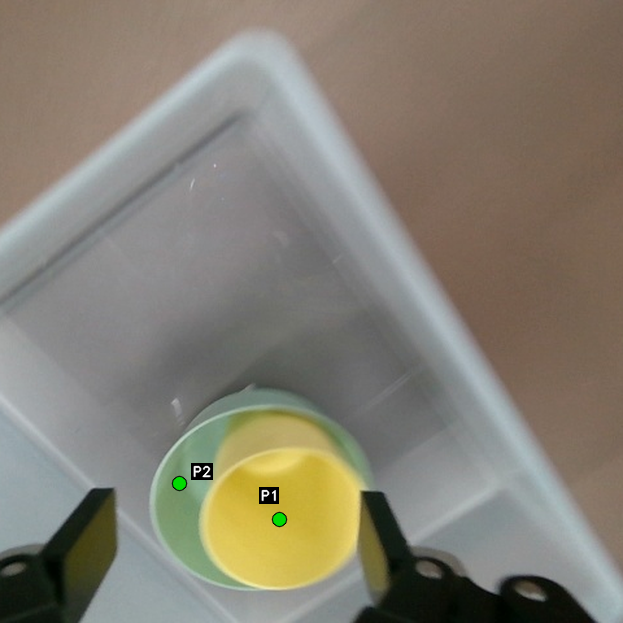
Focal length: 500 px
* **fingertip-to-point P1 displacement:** 1.5 cm to the right; 5.2 cm down; 9.3 cm forward.
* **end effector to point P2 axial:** 10.4 cm.
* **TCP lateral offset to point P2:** 3.9 cm to the left.
